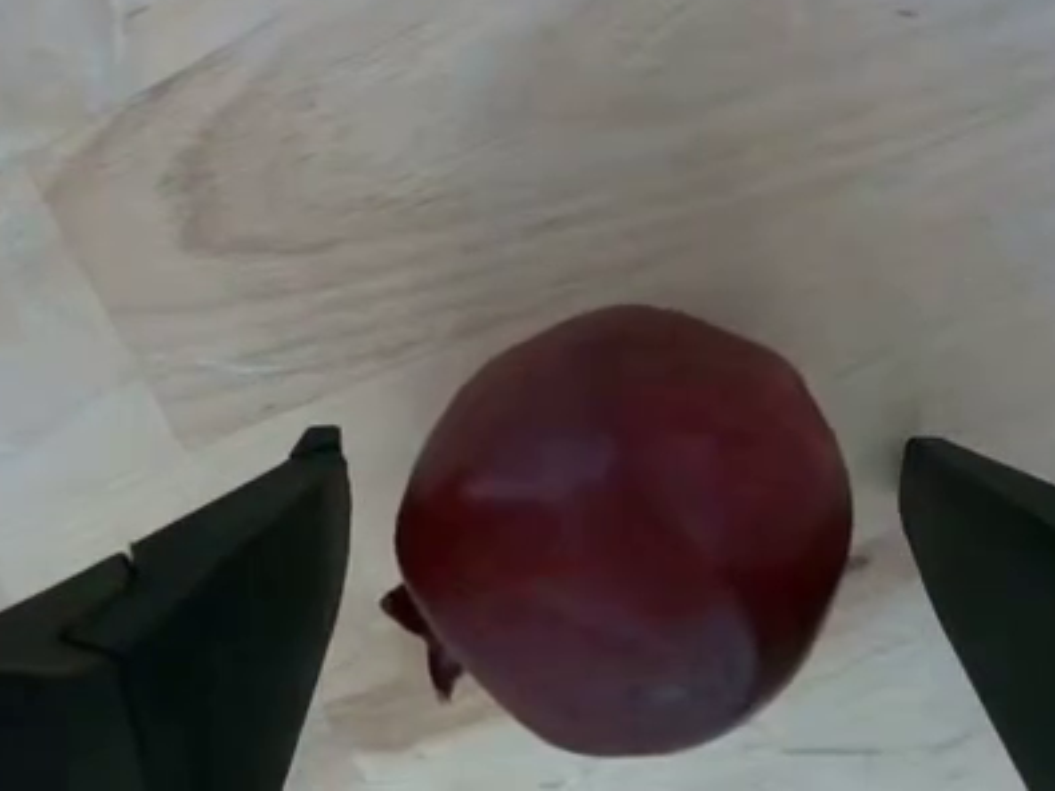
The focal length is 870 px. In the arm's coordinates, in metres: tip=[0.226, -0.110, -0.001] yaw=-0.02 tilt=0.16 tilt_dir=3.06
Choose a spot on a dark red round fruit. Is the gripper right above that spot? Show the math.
Dark red round fruit: pixel (623, 535)
Spot straight below the gripper: (623, 469)
Offset right in the image ≈ 0.003 m
Offset up in the image ≈ 0.012 m, ignoring height (the point only appears below the landing spot because of the viewpoint)
Image right, in the arm's axes = (cos(yaw), sin(yaw)) = (cos(-0.02), sin(-0.02)) = (1.000, -0.020)
Image up, in the arm's axes = (-sin(yaw), cos(yaw)) = (0.020, 1.000)
Move = offset right × image right + offset up × image up = 0.003 × (1.000, -0.020) + 0.012 × (0.020, 1.000) = (0.003, 0.012) m
New position = tip + move = (0.226, -0.110) + (0.003, 0.012) = (0.229, -0.098) m
Length of the move = √(0.003² + 0.012²) = 0.012 m
Lined up (within 0.02 m)? 0.012 < 0.02, so yes
